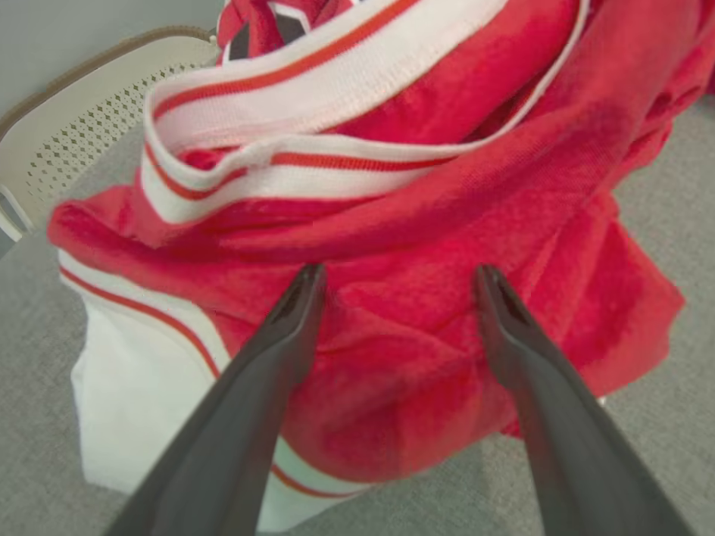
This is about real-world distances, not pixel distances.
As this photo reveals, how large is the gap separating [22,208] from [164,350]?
1.384ft

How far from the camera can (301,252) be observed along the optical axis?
0.10m

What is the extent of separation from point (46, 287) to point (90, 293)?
0.07 meters

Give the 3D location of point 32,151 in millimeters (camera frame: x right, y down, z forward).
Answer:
(-384, -139, 444)

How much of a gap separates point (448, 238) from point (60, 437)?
0.15 meters

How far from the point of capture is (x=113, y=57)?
45.8 cm

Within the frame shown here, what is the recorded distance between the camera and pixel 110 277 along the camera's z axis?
0.349 ft

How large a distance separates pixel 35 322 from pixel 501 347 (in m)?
0.17

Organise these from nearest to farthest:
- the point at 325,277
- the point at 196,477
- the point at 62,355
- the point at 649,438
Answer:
the point at 196,477, the point at 325,277, the point at 649,438, the point at 62,355

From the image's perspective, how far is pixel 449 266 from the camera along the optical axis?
103 mm

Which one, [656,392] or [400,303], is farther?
[656,392]

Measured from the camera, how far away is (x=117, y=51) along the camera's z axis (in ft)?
1.50

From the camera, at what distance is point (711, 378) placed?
126mm

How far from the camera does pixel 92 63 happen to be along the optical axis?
17.64 inches

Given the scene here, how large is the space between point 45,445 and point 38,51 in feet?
1.52

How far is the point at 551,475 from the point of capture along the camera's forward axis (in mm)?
60

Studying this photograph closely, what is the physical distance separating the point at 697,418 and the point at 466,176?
12.8 centimetres

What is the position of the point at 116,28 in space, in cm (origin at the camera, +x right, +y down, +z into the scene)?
(-29.2, -29.1, 44.4)

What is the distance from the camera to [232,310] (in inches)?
4.02

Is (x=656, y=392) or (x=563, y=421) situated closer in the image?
(x=563, y=421)

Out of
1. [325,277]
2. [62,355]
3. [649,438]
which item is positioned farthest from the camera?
[62,355]

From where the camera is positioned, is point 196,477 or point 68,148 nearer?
point 196,477

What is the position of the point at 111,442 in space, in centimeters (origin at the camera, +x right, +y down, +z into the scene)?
(-6.9, 4.9, 10.7)
